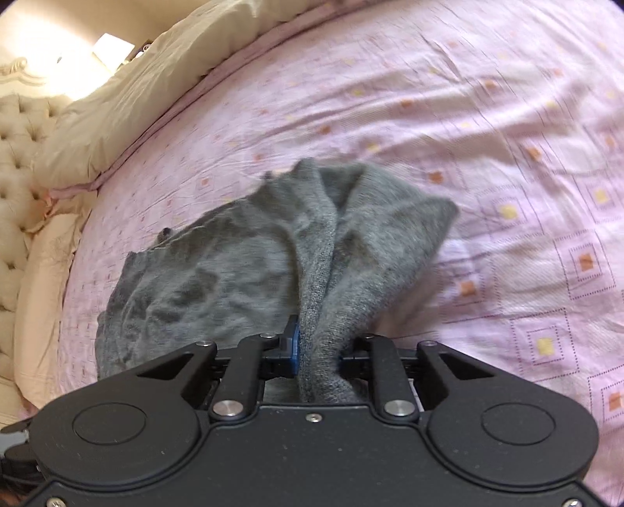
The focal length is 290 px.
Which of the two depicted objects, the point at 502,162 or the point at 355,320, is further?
the point at 502,162

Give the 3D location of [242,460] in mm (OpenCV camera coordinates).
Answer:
(-13, 37, 42)

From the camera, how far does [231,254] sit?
0.703 feet

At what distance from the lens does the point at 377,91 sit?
0.24m

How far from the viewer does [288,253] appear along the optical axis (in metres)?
0.19

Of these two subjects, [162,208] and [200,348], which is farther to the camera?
[162,208]

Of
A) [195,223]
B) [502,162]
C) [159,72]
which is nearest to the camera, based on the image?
[502,162]

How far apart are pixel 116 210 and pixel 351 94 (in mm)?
509

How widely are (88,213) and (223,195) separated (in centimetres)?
64.6

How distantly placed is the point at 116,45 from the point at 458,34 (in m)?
1.85

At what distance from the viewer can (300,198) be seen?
0.20m

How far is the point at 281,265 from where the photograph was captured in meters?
0.18

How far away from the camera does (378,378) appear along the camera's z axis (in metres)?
0.07

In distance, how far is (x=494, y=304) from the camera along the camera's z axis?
5.53 inches

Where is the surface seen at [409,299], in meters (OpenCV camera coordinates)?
(0.055, 0.025, 0.165)

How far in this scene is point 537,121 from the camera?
0.502ft

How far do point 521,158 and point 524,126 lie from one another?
31 mm

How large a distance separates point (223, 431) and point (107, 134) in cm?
78.7

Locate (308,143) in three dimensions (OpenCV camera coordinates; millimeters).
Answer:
(-7, -106, 259)

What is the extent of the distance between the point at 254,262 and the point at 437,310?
0.401 feet

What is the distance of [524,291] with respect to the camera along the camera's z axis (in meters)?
0.13

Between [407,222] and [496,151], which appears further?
[496,151]

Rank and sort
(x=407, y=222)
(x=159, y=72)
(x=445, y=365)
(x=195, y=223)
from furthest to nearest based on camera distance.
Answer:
(x=159, y=72) > (x=195, y=223) > (x=407, y=222) > (x=445, y=365)
